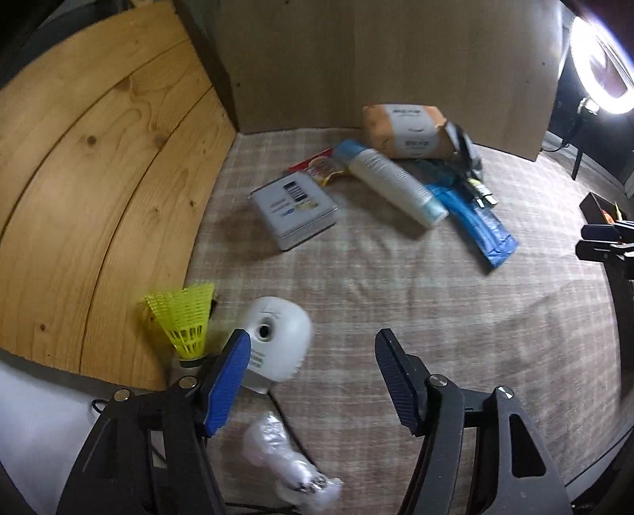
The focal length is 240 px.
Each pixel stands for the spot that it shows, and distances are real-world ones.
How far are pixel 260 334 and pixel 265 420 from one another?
0.070 metres

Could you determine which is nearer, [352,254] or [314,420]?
[314,420]

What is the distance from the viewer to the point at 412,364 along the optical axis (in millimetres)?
82

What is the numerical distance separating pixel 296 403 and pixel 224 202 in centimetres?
20.9

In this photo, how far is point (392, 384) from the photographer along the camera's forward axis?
84mm

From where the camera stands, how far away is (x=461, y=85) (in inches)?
8.21

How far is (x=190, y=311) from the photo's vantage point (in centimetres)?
16.3

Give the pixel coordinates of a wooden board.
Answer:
[99, 178]

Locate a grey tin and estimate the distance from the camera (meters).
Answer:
(293, 210), 0.207 meters

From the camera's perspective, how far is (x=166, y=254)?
0.188 m

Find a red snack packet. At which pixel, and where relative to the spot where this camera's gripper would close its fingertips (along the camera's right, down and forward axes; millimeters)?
[321, 166], offset (9, -147, 126)

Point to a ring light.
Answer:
(602, 60)

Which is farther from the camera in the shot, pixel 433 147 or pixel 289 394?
pixel 433 147

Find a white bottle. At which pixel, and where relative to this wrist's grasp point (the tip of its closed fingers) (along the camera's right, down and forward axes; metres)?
[392, 182], offset (0.075, -0.114, 0.082)

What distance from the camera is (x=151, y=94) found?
141 mm

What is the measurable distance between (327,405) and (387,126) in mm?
273

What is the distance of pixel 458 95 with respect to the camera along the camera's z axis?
0.729 ft

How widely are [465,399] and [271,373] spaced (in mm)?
107

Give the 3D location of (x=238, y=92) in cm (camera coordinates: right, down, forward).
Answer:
(-9.5, -22.1, 23.9)

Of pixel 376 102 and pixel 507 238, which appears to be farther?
pixel 376 102

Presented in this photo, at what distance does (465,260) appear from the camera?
20.0 centimetres

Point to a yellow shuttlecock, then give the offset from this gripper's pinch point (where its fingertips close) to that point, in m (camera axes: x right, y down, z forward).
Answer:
[184,321], offset (-0.095, 0.005, 0.027)

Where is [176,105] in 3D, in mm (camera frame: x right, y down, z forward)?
(-141, -165, 178)
